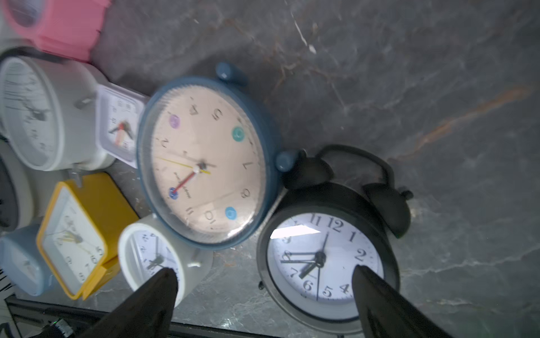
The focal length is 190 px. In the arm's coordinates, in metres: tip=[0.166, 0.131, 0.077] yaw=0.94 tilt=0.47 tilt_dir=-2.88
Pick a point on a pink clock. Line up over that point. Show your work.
Pink clock: pixel (60, 25)
Where the gripper would land: (284, 240)
Gap right in the picture ≈ -0.216 m
Gap up in the picture ≈ 0.155 m
Picture right, in the arm's axes = (cos(yaw), sin(yaw)) = (cos(0.94), sin(0.94)) = (0.590, 0.808)
Picture up, in the arm's axes = (-sin(yaw), cos(yaw)) = (-0.808, 0.590)
Move = gap right * picture right + gap up * picture up = -0.216 * (0.590, 0.808) + 0.155 * (-0.808, 0.590) = (-0.253, -0.083) m
New position = tip + move = (0.166, 0.131) + (-0.253, -0.083) = (-0.087, 0.048) m
Distance to move = sqrt((-0.253)^2 + (-0.083)^2) = 0.266 m
Lined up before the move (within 0.02 m)? 0.266 >= 0.02, so no
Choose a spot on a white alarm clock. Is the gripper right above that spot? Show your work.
White alarm clock: pixel (152, 249)
Where the gripper would land: (284, 240)
Gap right in the picture ≈ -0.134 m
Gap up in the picture ≈ -0.039 m
Picture right, in the arm's axes = (cos(yaw), sin(yaw)) = (cos(0.94), sin(0.94)) = (0.590, 0.808)
Picture up, in the arm's axes = (-sin(yaw), cos(yaw)) = (-0.808, 0.590)
Move = gap right * picture right + gap up * picture up = -0.134 * (0.590, 0.808) + (-0.039) * (-0.808, 0.590) = (-0.048, -0.131) m
New position = tip + move = (0.166, 0.131) + (-0.048, -0.131) = (0.118, 0.000) m
Distance to move = sqrt((-0.048)^2 + (-0.131)^2) = 0.140 m
Lined up (within 0.02 m)? 0.140 >= 0.02, so no
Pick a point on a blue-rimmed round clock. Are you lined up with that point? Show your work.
Blue-rimmed round clock: pixel (209, 139)
Where the gripper would land: (284, 240)
Gap right in the picture ≈ -0.061 m
Gap up in the picture ≈ 0.062 m
Picture right, in the arm's axes = (cos(yaw), sin(yaw)) = (cos(0.94), sin(0.94)) = (0.590, 0.808)
Picture up, in the arm's axes = (-sin(yaw), cos(yaw)) = (-0.808, 0.590)
Move = gap right * picture right + gap up * picture up = -0.061 * (0.590, 0.808) + 0.062 * (-0.808, 0.590) = (-0.086, -0.013) m
New position = tip + move = (0.166, 0.131) + (-0.086, -0.013) = (0.080, 0.118) m
Distance to move = sqrt((-0.086)^2 + (-0.013)^2) = 0.087 m
Lined up (within 0.02 m)? 0.087 >= 0.02, so no
